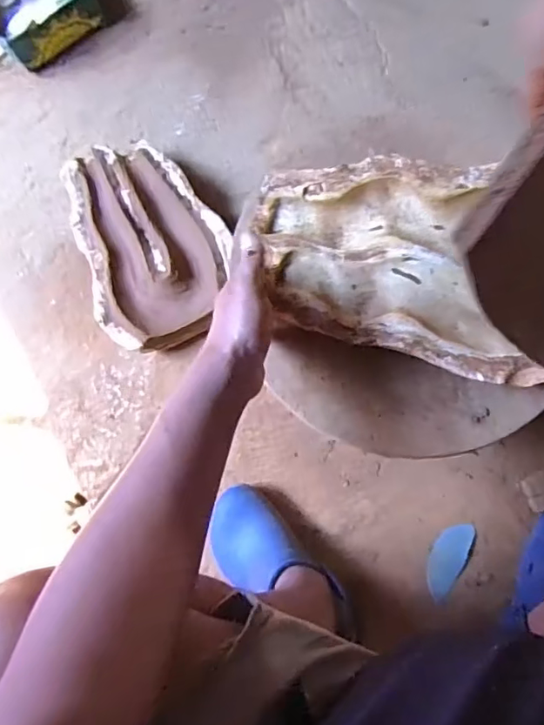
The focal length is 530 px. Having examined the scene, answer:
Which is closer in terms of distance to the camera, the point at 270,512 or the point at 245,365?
the point at 245,365

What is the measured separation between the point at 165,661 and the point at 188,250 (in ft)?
2.068

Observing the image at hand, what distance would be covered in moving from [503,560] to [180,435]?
0.601m

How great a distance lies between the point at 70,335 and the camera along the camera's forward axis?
896 mm

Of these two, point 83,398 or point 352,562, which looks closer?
point 352,562

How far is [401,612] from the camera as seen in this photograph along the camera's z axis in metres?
0.750

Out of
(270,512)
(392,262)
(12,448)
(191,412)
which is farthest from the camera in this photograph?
(12,448)

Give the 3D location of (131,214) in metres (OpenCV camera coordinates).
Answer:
(-0.221, -0.237, 0.866)

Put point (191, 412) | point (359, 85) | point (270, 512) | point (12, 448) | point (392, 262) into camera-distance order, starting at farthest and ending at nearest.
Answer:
point (359, 85), point (12, 448), point (270, 512), point (392, 262), point (191, 412)

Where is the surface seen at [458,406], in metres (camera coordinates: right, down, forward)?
(0.196, 0.047, 0.537)

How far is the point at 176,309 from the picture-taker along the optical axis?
81.7cm

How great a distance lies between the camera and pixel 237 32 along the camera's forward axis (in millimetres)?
991

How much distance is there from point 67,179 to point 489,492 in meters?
0.830

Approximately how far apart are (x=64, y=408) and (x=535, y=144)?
2.550 ft

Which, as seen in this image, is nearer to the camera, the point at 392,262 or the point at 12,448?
the point at 392,262

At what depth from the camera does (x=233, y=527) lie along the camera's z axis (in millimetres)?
737

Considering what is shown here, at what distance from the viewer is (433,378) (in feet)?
1.787

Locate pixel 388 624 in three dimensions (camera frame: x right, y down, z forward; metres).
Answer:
(0.169, 0.375, 0.746)

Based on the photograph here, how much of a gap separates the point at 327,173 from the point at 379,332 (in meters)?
0.180

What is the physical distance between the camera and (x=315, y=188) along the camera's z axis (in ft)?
1.833

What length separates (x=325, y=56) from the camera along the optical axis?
3.156 ft

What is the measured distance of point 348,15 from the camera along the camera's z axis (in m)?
0.976

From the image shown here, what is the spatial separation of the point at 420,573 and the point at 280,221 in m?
0.542
